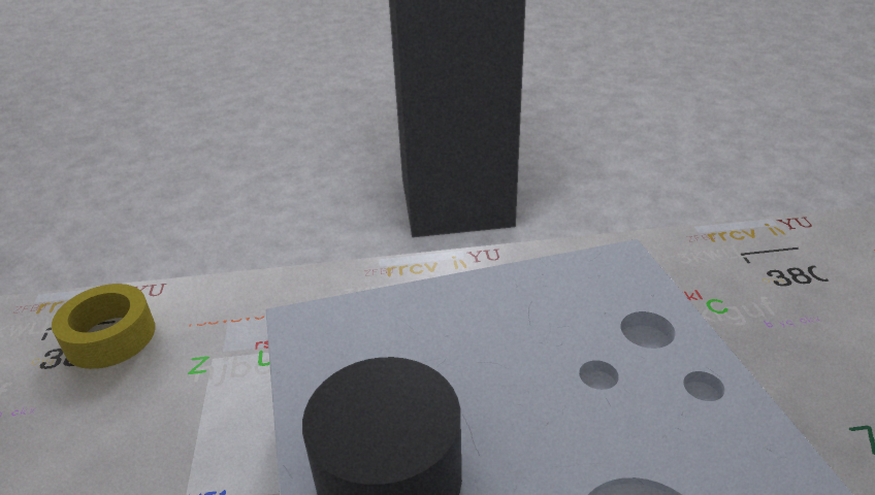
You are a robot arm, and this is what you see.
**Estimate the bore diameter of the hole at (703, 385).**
Roughly 1.5 centimetres.

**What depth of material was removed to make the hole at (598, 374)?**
Roughly 0.6 centimetres.

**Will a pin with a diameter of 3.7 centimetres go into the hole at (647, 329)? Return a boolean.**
False

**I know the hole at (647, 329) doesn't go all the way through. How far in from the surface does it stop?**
Roughly 0.8 centimetres.

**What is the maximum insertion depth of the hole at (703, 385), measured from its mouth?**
Roughly 0.6 centimetres.

